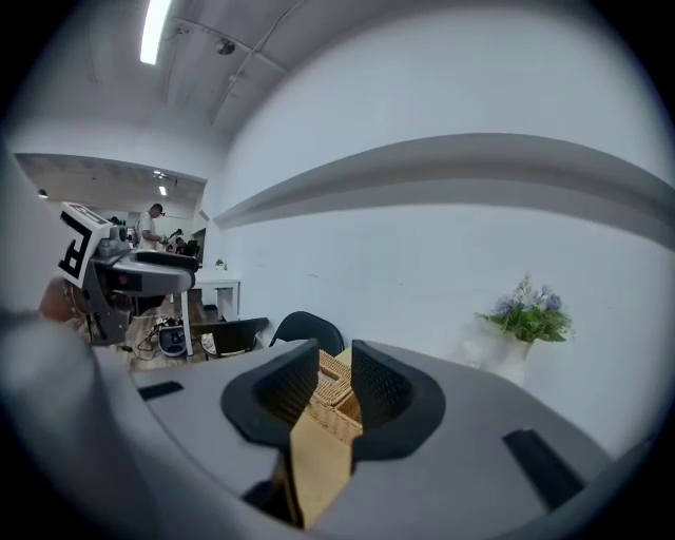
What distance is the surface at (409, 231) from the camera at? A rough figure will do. I'd say 56 centimeters.
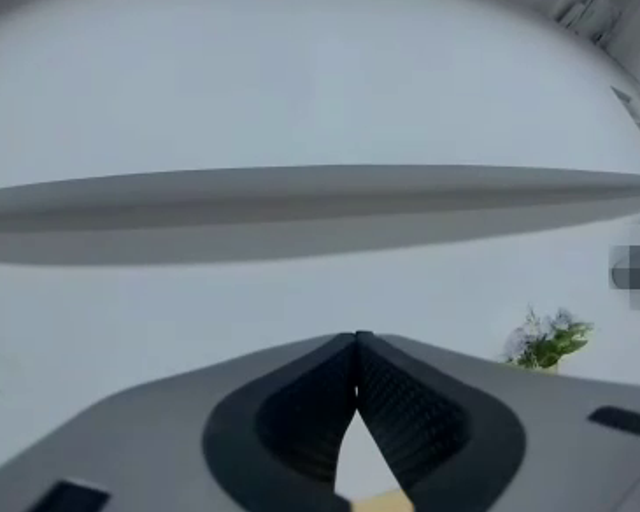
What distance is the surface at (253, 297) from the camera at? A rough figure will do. I'd say 62 centimeters.
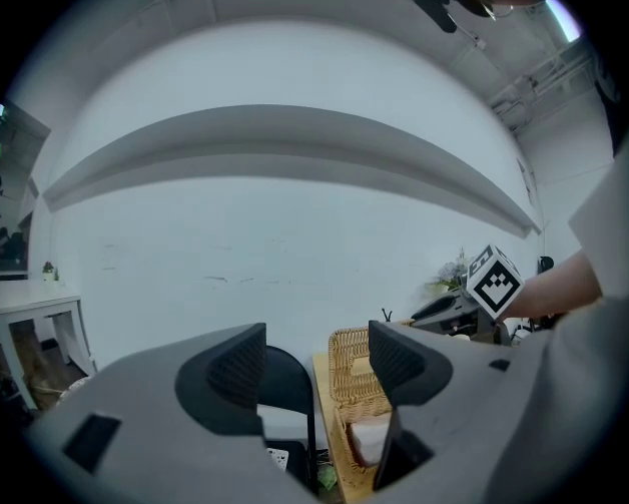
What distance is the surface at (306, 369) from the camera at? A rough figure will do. I'd say 43 centimeters.
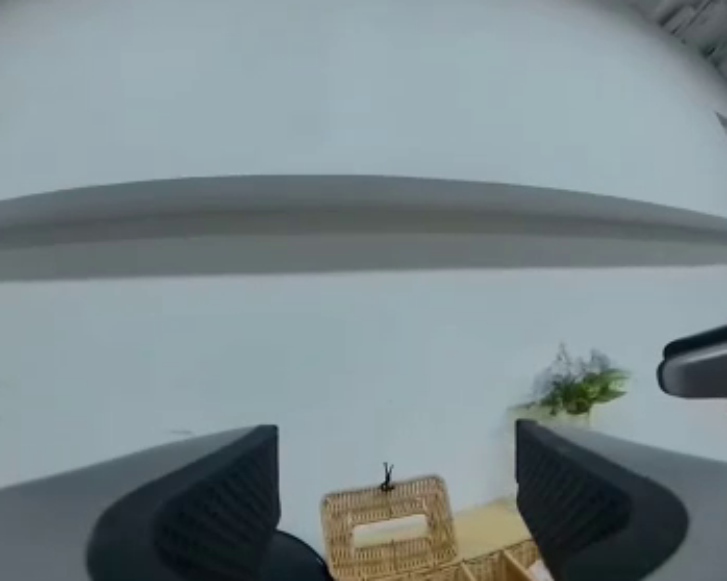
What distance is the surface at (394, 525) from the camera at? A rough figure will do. I'd say 37 centimeters.
